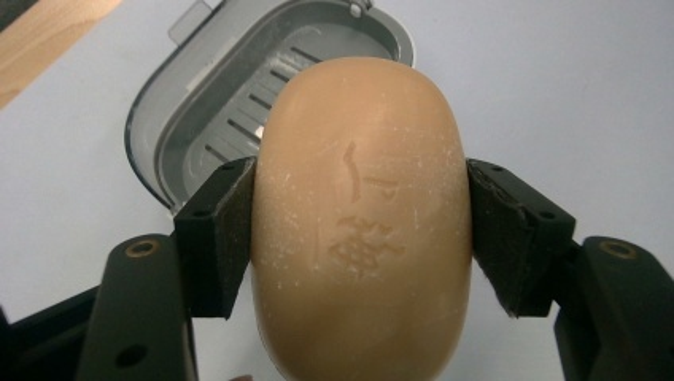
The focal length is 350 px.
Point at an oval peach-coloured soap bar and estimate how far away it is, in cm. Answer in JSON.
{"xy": [361, 256], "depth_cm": 7.7}
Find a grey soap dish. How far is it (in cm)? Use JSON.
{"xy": [258, 40], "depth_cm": 16.6}
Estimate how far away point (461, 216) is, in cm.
9.1
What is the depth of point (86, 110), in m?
0.198
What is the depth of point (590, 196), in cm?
19.0
